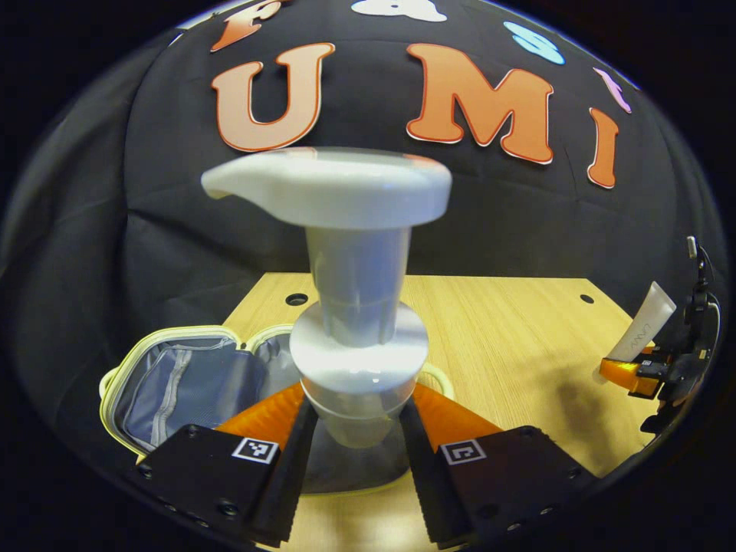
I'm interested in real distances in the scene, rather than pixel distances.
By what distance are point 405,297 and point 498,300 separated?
0.25 metres

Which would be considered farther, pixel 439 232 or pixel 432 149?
pixel 439 232

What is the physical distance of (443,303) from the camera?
0.57 metres

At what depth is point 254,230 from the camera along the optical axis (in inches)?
23.16

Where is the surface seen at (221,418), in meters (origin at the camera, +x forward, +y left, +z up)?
(0.208, 0.174, -0.195)

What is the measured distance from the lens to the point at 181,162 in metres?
0.44

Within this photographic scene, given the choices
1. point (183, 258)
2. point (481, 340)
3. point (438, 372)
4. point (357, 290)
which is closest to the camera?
point (357, 290)

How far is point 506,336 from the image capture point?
17.88 inches

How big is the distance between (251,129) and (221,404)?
0.59m

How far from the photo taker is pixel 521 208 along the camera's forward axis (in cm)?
53.7

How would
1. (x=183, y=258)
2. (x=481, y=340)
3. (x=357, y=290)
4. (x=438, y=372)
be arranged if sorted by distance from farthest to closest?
(x=183, y=258) → (x=481, y=340) → (x=438, y=372) → (x=357, y=290)

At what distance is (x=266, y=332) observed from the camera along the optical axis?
37.4 cm

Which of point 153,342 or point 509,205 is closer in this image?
point 153,342

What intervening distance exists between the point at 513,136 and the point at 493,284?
1.525 feet

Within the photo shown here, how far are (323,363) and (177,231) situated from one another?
0.72m

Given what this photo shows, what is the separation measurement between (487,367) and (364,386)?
0.41 m

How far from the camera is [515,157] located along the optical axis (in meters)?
0.45

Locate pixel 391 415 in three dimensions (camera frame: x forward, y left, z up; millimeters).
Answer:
(100, -12, -76)

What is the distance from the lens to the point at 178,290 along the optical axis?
0.60 m

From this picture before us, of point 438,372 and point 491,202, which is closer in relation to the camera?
point 438,372

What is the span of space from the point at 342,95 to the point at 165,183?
1.723ft

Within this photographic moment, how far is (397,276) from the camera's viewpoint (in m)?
0.07

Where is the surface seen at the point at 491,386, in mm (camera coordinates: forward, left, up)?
(339, -211, -209)
